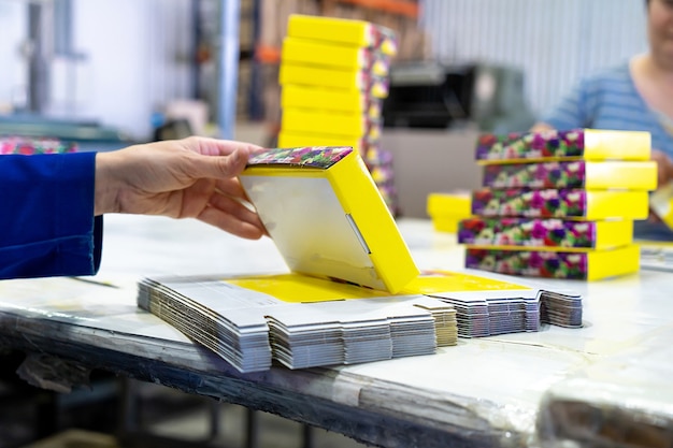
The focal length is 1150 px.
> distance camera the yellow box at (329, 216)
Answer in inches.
It's about 50.7 in away.
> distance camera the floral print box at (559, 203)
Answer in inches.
It's about 64.8 in away.
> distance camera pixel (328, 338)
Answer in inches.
It's about 44.2 in away.
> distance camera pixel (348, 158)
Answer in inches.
It's about 48.7 in away.
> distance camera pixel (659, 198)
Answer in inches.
It's about 80.8 in away.
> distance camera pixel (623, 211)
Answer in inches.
It's about 66.9 in away.
